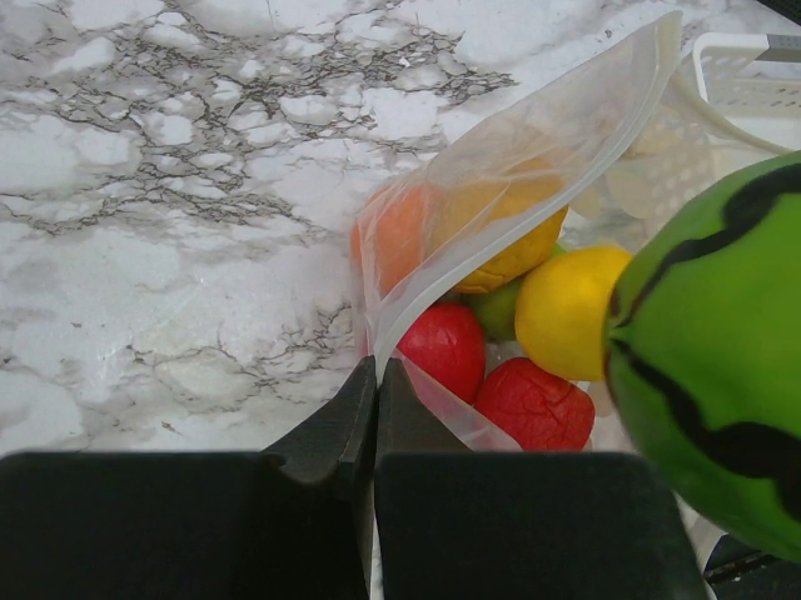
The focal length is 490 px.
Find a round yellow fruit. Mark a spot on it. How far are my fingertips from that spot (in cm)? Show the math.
Where the fingertips would meet: at (382, 368), depth ≈ 14.9 cm
Round yellow fruit: at (563, 299), depth ≈ 24.1 cm
Forward = object depth - fingertip depth = 24.1 - 14.9 = 9.2 cm
Right of the fingertips ≈ 8.5 cm
Down from the fingertips ≈ -2.2 cm
Straight-line distance = sqrt(forward^2 + right^2 + down^2) = sqrt(9.2^2 + 8.5^2 + (-2.2)^2) = 12.7 cm
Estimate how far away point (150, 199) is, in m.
0.316
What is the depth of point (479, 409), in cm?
26.7
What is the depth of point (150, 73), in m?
0.327
